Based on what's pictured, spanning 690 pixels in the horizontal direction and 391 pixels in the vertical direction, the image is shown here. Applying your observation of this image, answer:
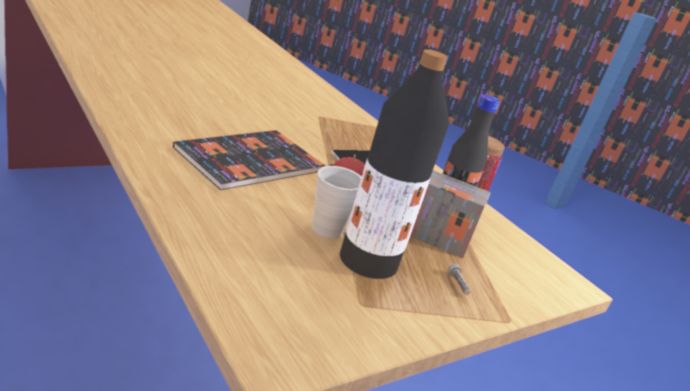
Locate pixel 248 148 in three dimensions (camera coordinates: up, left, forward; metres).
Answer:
(0.084, 0.173, 1.056)

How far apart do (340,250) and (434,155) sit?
0.205 m

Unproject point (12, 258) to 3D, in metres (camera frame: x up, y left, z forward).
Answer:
(-0.192, 1.014, 1.791)

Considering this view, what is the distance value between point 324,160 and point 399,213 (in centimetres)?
38.1

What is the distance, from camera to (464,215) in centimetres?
89.9

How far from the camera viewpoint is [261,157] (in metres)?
1.038

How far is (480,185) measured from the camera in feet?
3.350

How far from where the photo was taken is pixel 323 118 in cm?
131.0

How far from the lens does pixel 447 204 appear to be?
2.961 ft

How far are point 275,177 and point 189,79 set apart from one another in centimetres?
45.6

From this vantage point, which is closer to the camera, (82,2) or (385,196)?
(385,196)

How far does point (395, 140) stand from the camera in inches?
28.60

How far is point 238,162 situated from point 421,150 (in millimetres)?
387

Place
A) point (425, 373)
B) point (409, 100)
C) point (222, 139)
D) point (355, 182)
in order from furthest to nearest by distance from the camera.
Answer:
point (425, 373) > point (222, 139) > point (355, 182) > point (409, 100)

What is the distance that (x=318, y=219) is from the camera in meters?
0.872

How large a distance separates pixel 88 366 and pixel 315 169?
35.45 inches

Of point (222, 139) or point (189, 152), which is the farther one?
point (222, 139)

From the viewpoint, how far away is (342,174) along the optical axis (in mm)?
895

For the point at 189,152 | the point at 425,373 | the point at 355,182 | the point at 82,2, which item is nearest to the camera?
the point at 355,182

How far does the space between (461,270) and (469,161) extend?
0.567ft

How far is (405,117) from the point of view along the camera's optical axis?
713 mm

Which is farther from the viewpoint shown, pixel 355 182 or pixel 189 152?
pixel 189 152

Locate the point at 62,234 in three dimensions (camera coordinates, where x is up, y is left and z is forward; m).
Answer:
(-0.128, 0.939, 1.951)
